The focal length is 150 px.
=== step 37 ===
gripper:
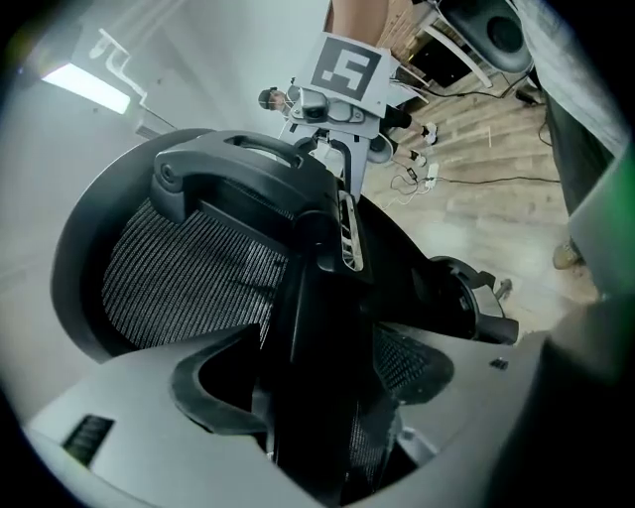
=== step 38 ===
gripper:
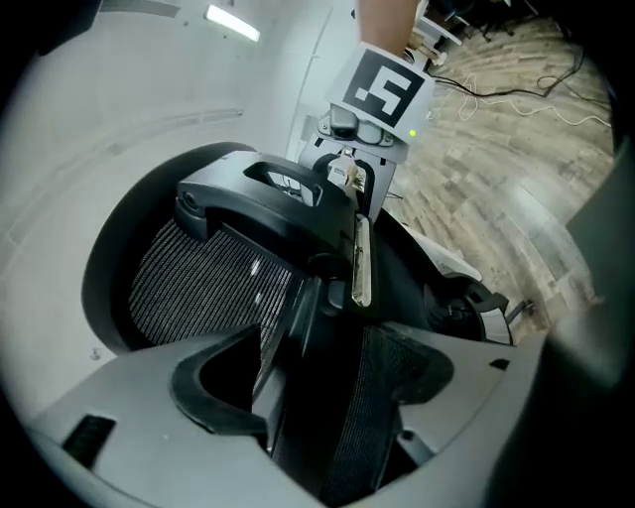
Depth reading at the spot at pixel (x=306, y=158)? 17 cm or so.
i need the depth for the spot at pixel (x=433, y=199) Roughly 145 cm from the viewpoint.
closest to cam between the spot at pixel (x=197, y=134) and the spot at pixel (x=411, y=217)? The spot at pixel (x=411, y=217), by the look of it.
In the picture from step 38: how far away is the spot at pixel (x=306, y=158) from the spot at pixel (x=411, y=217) Best guess: 211 cm.
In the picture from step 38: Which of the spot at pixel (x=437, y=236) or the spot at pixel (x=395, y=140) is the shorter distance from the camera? Pretty sure it's the spot at pixel (x=395, y=140).
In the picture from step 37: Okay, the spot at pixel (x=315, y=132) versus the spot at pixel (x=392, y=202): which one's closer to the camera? Closer: the spot at pixel (x=315, y=132)
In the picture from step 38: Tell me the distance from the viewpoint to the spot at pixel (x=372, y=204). It's 18 cm away.
